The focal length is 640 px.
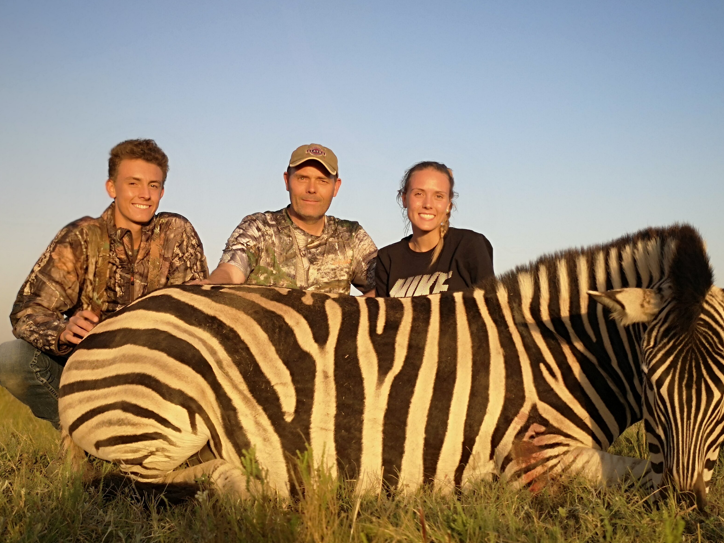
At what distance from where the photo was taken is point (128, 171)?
18.7ft

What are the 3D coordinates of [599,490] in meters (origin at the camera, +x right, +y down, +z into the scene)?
(1.28, 1.19, 3.44)

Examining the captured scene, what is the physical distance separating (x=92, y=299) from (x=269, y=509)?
3487 millimetres

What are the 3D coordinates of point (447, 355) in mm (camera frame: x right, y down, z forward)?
(535, 521, 3979)

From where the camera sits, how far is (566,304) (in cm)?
400

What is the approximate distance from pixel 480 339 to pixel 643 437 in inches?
89.6

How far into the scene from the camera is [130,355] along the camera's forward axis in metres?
3.94

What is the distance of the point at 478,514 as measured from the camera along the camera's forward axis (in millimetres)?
2933

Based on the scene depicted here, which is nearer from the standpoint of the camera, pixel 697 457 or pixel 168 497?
pixel 697 457

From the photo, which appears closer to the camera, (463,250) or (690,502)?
(690,502)

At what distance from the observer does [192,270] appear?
6.08 meters

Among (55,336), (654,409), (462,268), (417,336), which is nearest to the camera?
(654,409)

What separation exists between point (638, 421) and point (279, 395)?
2259 mm

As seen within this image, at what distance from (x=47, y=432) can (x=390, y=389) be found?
4.12 metres

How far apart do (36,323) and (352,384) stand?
2.87 metres

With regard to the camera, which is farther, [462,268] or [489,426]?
[462,268]

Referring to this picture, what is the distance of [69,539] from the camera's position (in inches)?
116

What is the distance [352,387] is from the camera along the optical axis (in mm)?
3886

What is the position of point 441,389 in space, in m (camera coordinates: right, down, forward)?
(0.49, 0.71, 3.90)

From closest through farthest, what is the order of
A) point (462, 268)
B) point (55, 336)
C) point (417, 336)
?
1. point (417, 336)
2. point (55, 336)
3. point (462, 268)

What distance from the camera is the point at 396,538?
2.54m

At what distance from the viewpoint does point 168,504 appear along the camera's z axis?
11.8 ft

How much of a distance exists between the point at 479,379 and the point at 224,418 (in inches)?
60.6
